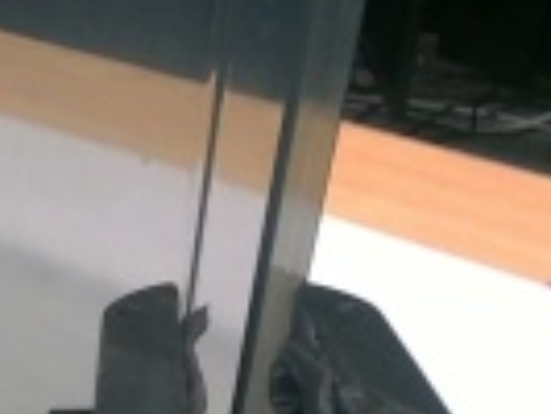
Taking 56 mm as the threshold, is the spot at x=72, y=324 beyond it from the camera? Yes or no? Yes.
Range to the spot at x=26, y=101, in mm? The estimated depth of the spot at x=26, y=101 from the camera is 117 mm.
Estimate the distance between the camera and the spot at x=267, y=329. (Unit: mm) The spot at x=267, y=329 lies at roughly 94 mm from the camera.
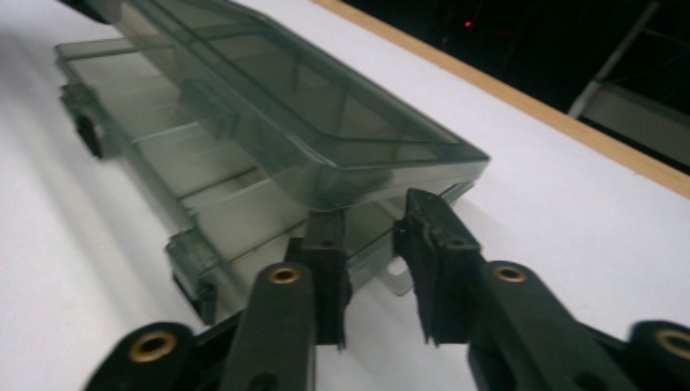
Taking 100 mm as the threshold, is the spot at x=663, y=290 beyond it from the camera? Yes or no? Yes.
Range to the spot at x=435, y=333, in mm? The estimated depth of the spot at x=435, y=333 from the camera is 78 mm.
Estimate the distance between the camera and the spot at x=441, y=61. (Unit: mm) The spot at x=441, y=61 lies at roughly 447 mm from the camera.
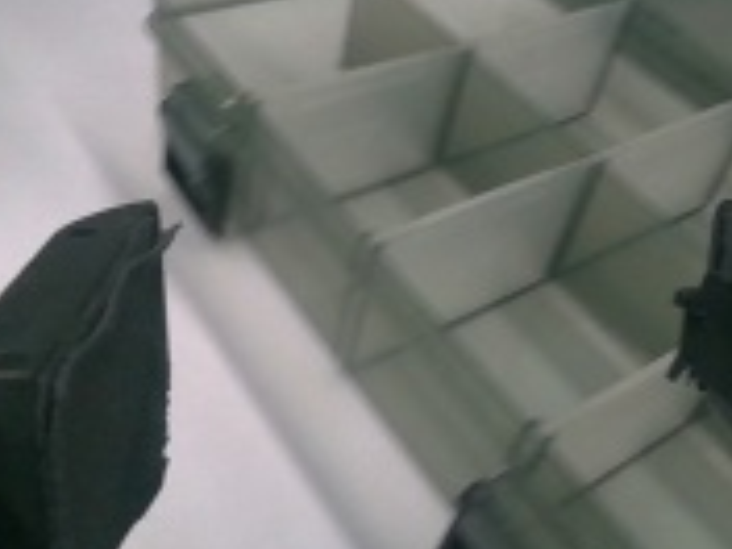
Taking 80 mm as the threshold, is the spot at x=596, y=438 beyond it from the camera? Yes or no? Yes.
Range to the spot at x=659, y=447, in mm? The estimated depth of the spot at x=659, y=447 from the camera is 202 mm.
Estimate the distance between the camera and the spot at x=571, y=314. (Unit: mm) The spot at x=571, y=314 lies at roughly 226 mm from the camera.
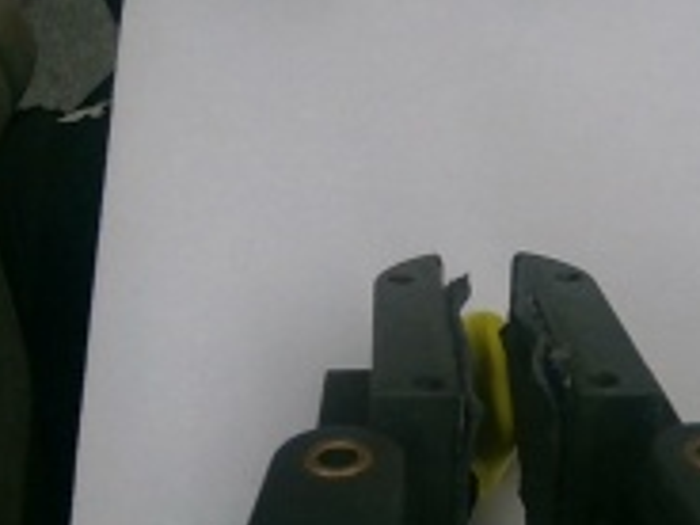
Taking 60 mm as the threshold, is the spot at x=207, y=222 beyond it from the camera? Yes or no? Yes.
Range to the spot at x=663, y=256, in mm? The estimated depth of the spot at x=663, y=256 from the camera is 128 mm.
Estimate the distance between the camera and the spot at x=249, y=245. (Unit: mm) The spot at x=249, y=245 lies at roughly 131 mm from the camera.
